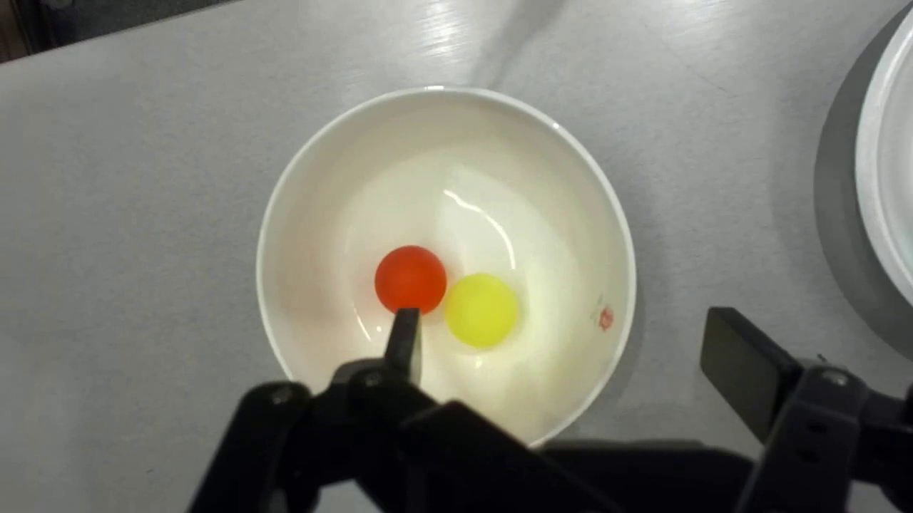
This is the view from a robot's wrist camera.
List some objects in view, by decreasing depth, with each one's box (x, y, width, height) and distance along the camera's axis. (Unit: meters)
yellow ball: [444, 273, 75, 75], 0.295 m
white bowl: [256, 86, 380, 359], 0.291 m
red ball: [374, 246, 73, 68], 0.277 m

